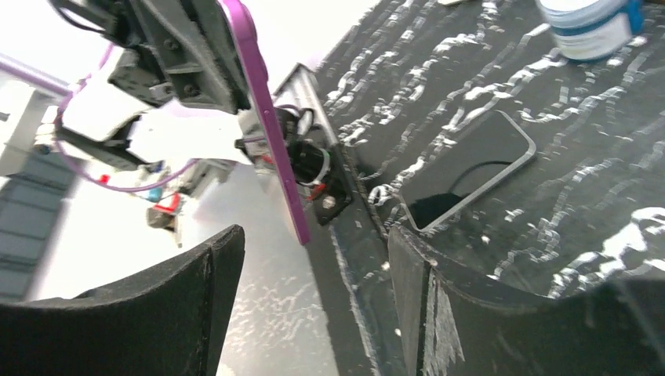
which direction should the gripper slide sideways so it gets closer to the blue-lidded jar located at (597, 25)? Right.
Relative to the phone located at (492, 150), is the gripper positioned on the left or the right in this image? Left.
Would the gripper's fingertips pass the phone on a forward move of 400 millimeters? Yes.
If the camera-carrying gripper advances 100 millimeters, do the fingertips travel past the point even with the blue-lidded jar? No.
